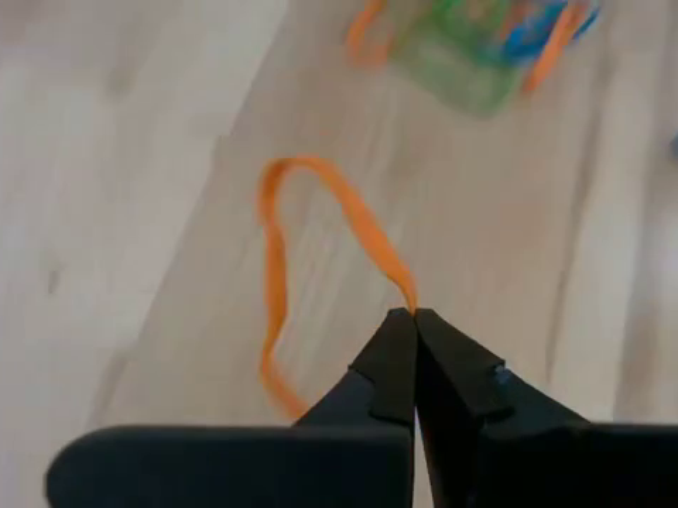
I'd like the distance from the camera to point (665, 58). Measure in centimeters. 30.3 cm
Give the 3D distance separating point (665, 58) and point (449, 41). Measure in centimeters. 17.1 cm
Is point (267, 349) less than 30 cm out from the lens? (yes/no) yes
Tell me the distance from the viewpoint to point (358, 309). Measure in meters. 0.212 m
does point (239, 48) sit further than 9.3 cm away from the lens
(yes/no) yes
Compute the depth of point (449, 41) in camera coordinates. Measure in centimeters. 25.8 cm
